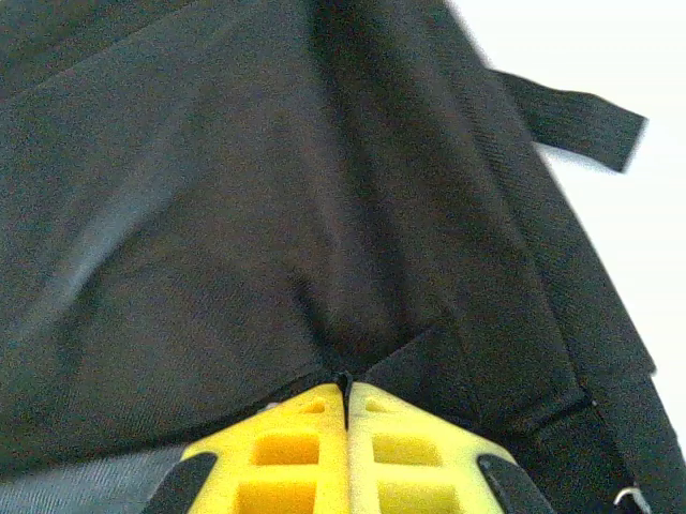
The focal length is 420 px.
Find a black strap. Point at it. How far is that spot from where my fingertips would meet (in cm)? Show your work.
Where the fingertips would meet: pixel (347, 407), depth ≈ 9.4 cm
Black strap: pixel (579, 123), depth ≈ 16.3 cm
Forward = object depth − fingertip depth = 16.3 − 9.4 = 6.9 cm
Right of the fingertips ≈ 9.2 cm
Down from the fingertips ≈ -8.6 cm
Total distance = √(forward² + right² + down²) = √(6.9² + 9.2² + (-8.6)²) = 14.4 cm
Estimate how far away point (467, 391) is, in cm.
13.4
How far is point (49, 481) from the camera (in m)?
0.154
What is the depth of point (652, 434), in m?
0.114
